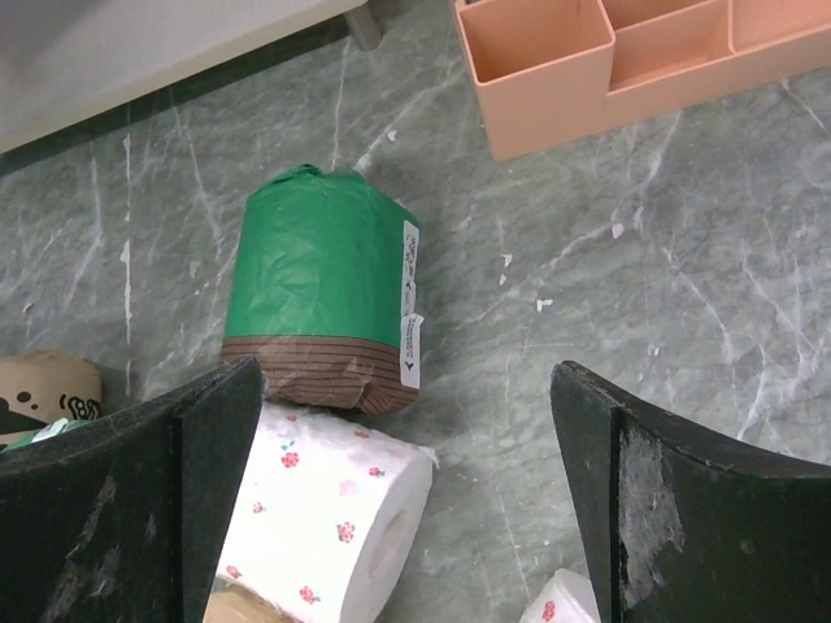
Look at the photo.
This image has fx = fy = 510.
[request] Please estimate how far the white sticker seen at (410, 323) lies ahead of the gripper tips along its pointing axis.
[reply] About 11.1 cm.
